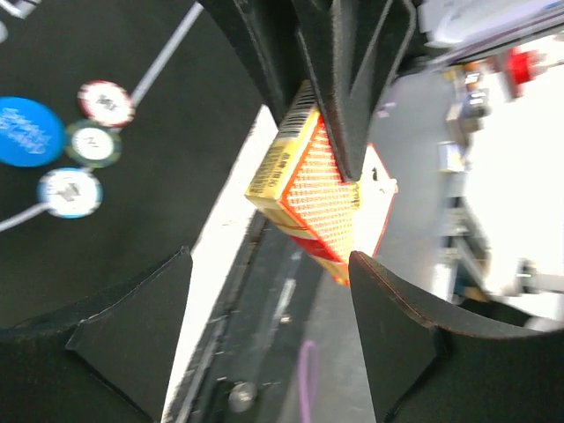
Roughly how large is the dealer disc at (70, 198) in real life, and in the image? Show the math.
Actual span ≈ 4.0 cm
Edges: (70, 167), (70, 218)
Span in the image = 218 − 167 = 51 px
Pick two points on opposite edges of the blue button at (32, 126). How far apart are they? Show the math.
Actual span ≈ 4.9 cm
Edges: (32, 100), (32, 166)
Span in the image = 166 − 100 = 66 px
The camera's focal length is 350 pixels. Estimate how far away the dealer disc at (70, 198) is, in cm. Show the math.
Distance = focal length × actual span ÷ span in the image = 350 × 4.0 ÷ 51 = 27.5 cm
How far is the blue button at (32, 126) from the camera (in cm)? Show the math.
Distance = focal length × actual span ÷ span in the image = 350 × 4.9 ÷ 66 = 26.0 cm
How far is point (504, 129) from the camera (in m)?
1.23
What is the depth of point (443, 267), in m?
0.82
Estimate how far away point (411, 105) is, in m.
0.72
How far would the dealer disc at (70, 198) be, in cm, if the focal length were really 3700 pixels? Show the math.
Distance = focal length × actual span ÷ span in the image = 3700 × 4.0 ÷ 51 = 290.2 cm
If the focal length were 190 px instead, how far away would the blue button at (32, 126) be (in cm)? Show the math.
Distance = focal length × actual span ÷ span in the image = 190 × 4.9 ÷ 66 = 14.1 cm
